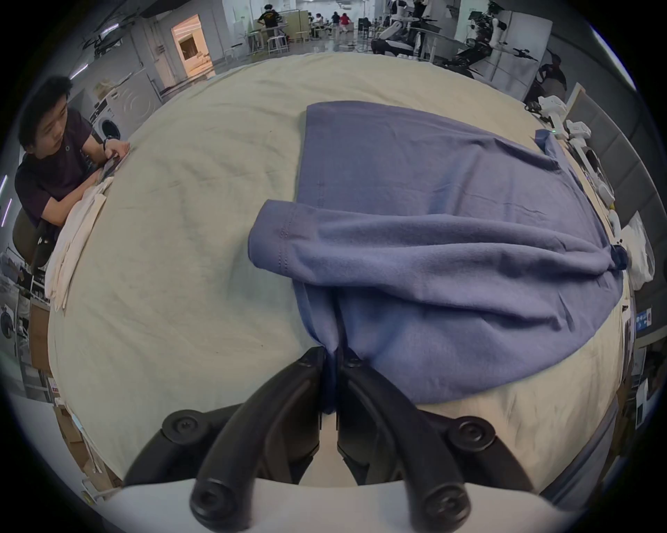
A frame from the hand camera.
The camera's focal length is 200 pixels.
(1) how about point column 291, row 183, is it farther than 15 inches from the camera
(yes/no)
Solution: No
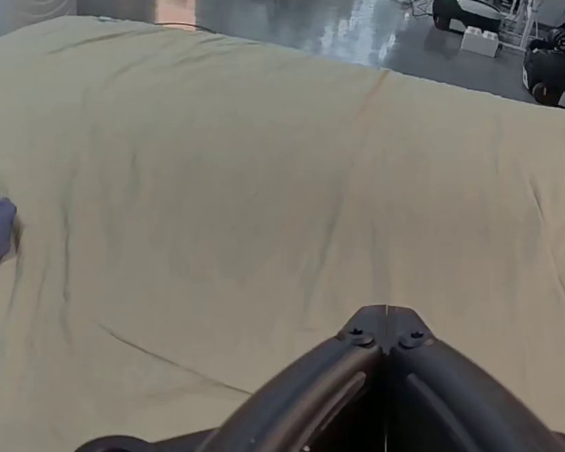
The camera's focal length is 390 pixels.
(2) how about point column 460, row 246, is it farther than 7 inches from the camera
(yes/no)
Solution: Yes
